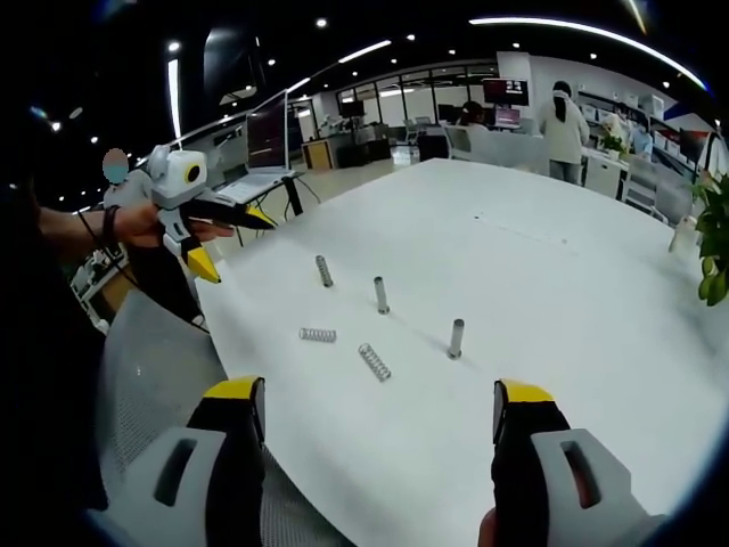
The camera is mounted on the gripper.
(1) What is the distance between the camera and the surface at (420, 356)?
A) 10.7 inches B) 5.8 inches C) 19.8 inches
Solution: A)
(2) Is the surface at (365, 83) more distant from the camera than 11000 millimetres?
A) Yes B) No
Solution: B)
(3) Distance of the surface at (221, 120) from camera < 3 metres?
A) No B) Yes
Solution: A)
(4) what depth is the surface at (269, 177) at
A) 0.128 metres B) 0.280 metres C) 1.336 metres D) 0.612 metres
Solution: D)
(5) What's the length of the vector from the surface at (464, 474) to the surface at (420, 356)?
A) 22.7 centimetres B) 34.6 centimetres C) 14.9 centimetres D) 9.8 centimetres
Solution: C)
